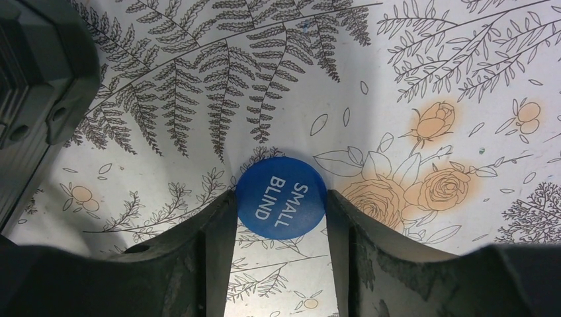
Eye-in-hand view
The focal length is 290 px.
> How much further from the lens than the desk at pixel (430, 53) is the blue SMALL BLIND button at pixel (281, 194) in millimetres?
23 mm.
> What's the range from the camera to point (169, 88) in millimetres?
128 mm.
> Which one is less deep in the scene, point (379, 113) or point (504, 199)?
Point (379, 113).
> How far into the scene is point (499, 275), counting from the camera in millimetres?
33 mm.
